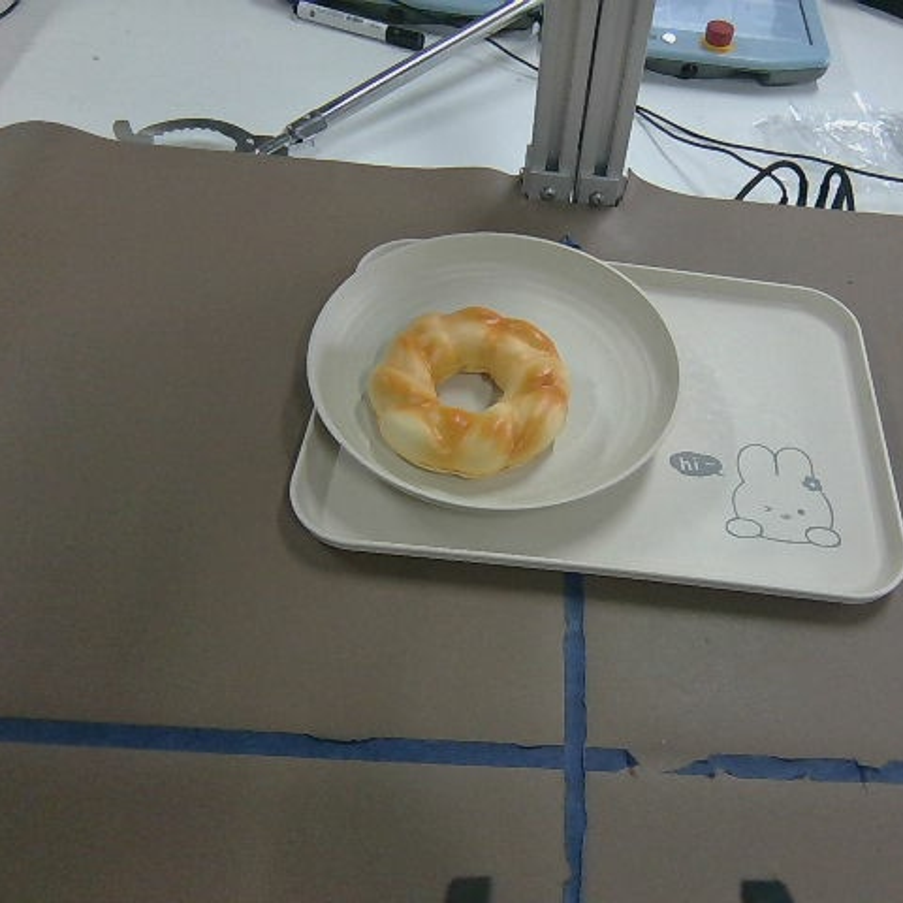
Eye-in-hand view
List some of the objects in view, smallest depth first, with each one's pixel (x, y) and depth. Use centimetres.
- ring-shaped bread: [522, 360], 46.0 cm
- white round plate: [619, 352], 50.5 cm

